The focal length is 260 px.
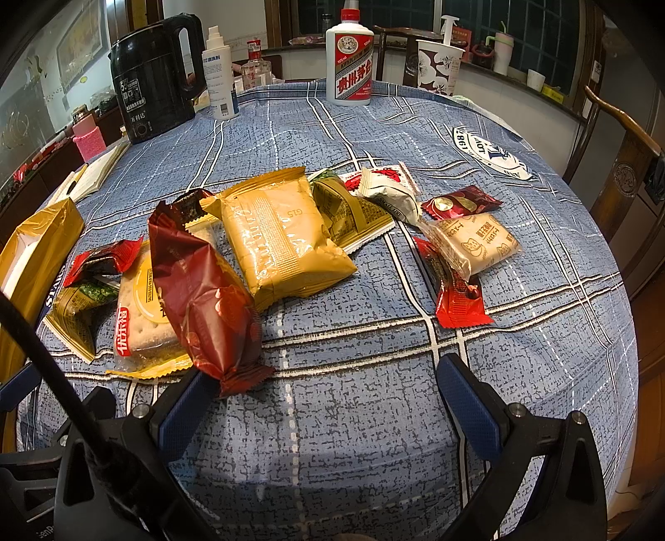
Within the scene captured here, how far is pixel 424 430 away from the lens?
90 millimetres

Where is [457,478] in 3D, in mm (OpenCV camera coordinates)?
(55, 84, 75)

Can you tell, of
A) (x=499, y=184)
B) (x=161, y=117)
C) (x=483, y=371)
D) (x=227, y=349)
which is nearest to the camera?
(x=227, y=349)

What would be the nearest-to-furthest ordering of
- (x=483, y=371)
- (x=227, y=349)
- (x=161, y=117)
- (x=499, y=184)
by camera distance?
(x=227, y=349), (x=483, y=371), (x=499, y=184), (x=161, y=117)

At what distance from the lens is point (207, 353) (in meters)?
0.07

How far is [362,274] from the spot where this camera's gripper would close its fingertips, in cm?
4.5

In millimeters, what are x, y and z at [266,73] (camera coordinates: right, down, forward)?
(-110, -361, 328)

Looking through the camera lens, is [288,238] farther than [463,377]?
Yes

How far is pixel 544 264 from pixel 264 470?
0.23 metres

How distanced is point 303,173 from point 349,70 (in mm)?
291

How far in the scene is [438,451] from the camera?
0.275ft

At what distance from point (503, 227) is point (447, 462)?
6.15 inches

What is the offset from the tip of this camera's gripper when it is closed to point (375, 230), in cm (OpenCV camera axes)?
(2.7, -6.8, 2.4)

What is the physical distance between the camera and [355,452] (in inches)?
3.39

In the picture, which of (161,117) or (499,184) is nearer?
(499,184)

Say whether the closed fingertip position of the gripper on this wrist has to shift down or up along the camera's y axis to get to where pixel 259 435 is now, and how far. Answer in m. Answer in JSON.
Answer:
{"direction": "down", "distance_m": 0.027}

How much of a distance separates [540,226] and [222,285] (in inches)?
9.53

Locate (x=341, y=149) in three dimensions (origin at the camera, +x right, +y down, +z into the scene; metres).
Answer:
(0.011, -0.120, 0.212)

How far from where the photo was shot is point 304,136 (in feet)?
0.72

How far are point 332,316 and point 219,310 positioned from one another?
6.1cm

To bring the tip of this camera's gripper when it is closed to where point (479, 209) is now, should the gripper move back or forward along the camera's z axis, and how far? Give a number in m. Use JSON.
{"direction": "forward", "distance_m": 0.036}

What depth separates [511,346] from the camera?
0.364 feet

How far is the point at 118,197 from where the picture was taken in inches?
8.18

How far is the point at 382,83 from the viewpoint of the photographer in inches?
13.45

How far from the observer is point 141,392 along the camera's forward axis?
0.10 metres

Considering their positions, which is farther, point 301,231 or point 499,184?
point 499,184

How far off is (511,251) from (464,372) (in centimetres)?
10.1
